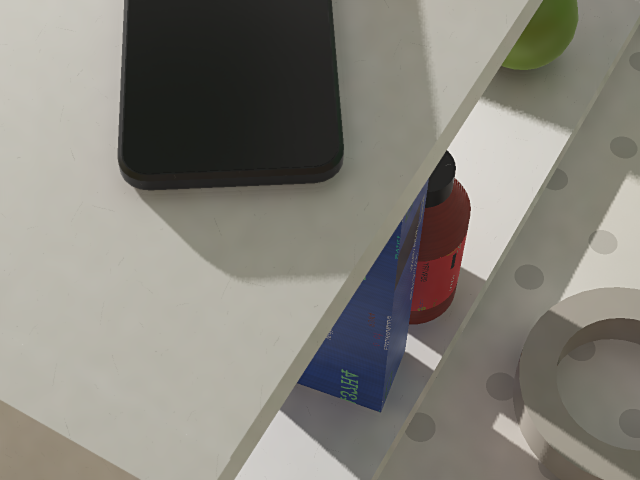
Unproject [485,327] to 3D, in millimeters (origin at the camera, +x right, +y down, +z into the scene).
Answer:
(92, 49, 671)

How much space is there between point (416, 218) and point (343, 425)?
0.496 ft

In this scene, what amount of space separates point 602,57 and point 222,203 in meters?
0.430

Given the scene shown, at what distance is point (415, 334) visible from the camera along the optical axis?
649mm

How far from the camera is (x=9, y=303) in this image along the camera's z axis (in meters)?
0.373

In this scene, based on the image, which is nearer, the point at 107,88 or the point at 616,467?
the point at 107,88

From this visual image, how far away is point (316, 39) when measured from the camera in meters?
0.421

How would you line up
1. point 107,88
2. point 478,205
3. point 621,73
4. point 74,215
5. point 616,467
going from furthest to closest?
point 621,73 → point 478,205 → point 616,467 → point 107,88 → point 74,215

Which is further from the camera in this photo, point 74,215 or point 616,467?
point 616,467

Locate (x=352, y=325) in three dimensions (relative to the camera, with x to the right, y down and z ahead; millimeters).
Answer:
(15, 39, 558)

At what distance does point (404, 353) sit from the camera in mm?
642

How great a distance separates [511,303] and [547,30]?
0.531 ft

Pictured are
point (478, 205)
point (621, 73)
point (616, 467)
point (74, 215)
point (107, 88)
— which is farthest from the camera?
point (621, 73)

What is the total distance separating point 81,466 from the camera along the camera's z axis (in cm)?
36.5

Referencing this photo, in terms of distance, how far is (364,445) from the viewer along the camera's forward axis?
0.614m

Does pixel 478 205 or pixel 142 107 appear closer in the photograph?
pixel 142 107

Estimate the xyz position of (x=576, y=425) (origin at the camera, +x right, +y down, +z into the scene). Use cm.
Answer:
(13.0, 9.4, 61.4)

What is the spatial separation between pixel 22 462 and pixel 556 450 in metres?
0.300

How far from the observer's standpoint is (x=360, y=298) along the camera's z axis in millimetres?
535

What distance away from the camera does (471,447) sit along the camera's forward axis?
633mm

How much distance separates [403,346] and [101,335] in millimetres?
284

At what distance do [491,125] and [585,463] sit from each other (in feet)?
0.722

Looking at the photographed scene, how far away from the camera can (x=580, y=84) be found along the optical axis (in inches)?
29.27
